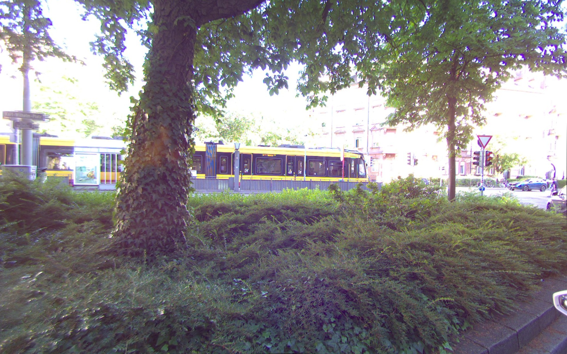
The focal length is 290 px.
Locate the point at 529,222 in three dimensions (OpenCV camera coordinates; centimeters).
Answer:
(419, 72, 500)

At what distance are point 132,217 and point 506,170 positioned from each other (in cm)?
6070

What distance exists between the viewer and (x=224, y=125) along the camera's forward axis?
36535 millimetres

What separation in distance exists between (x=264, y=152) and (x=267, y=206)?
17.0 metres

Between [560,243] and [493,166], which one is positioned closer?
[560,243]

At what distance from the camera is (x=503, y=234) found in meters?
4.21

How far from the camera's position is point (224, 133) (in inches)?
1463

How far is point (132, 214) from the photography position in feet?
10.6

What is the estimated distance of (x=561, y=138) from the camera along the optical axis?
52.1 metres

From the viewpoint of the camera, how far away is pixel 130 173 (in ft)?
10.6

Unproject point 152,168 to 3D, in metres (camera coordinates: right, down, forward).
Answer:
(-1.49, -0.12, 3.26)

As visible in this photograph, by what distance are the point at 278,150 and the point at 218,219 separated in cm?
1801

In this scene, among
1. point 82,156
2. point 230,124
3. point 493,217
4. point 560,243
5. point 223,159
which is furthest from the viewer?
point 230,124

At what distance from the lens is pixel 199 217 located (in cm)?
577

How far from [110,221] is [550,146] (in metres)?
69.4

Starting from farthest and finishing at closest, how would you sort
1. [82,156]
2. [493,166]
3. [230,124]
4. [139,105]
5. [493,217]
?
[493,166] > [230,124] > [82,156] > [493,217] > [139,105]

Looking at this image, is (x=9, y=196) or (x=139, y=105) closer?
(x=139, y=105)

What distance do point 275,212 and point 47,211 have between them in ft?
12.4

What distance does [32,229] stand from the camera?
440cm

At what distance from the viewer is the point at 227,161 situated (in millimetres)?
21493

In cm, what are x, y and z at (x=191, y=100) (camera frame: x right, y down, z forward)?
(-135, -109, 420)

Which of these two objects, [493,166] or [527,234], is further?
[493,166]

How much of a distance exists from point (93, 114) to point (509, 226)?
39.1 m
